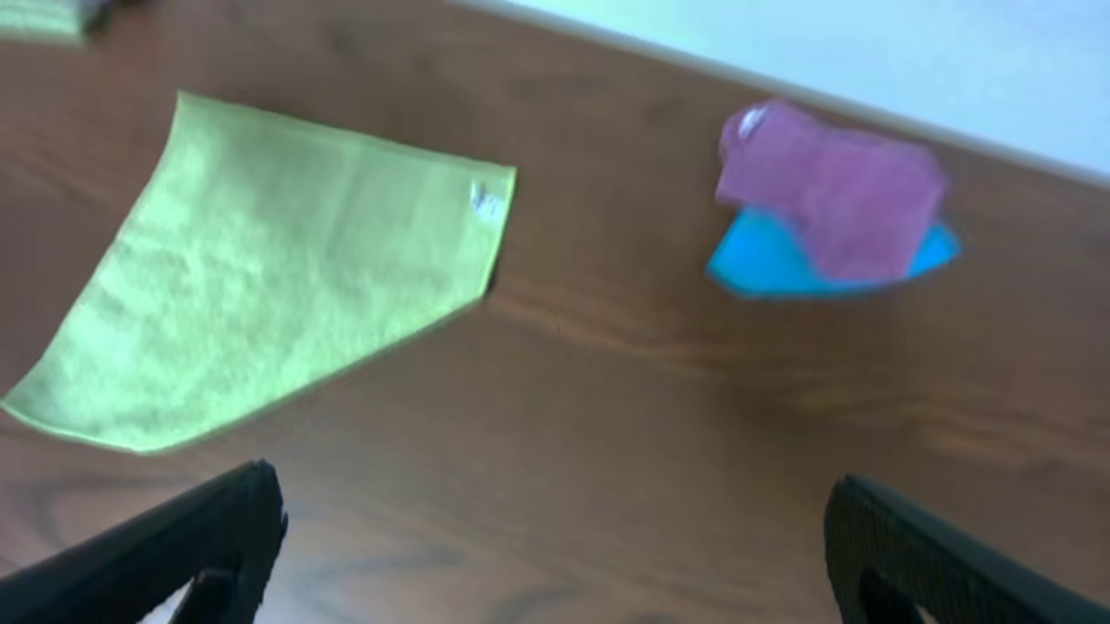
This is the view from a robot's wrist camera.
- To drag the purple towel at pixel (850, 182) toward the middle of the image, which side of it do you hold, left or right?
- Left
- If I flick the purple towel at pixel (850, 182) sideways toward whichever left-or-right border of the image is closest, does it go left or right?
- Right
